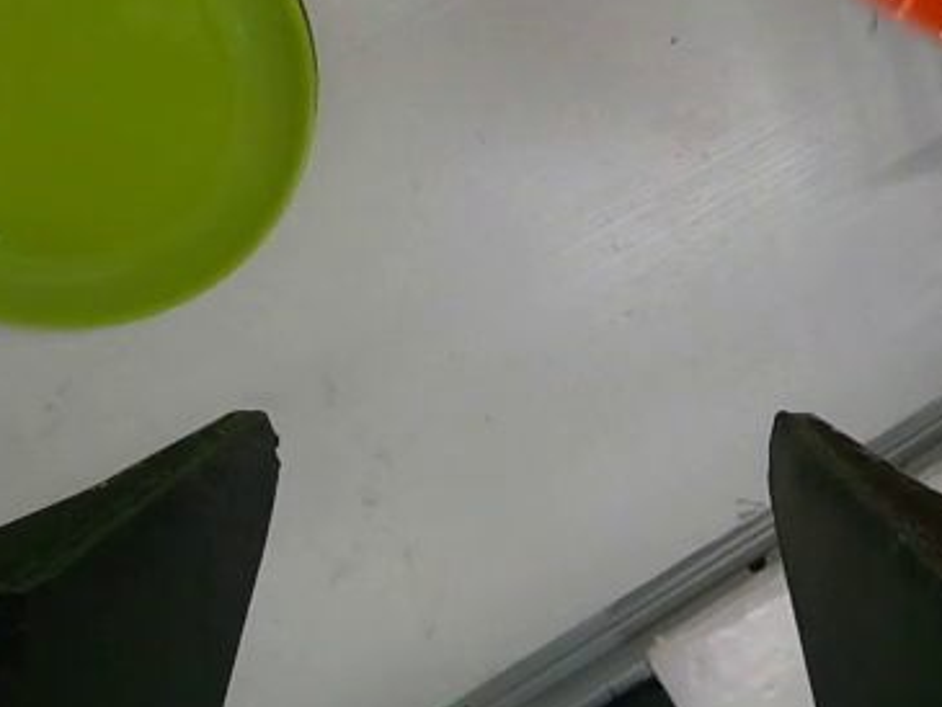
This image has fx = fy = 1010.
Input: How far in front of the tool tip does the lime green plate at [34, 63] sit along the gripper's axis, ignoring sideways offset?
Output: 17.3 centimetres
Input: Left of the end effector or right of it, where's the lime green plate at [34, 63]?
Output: left
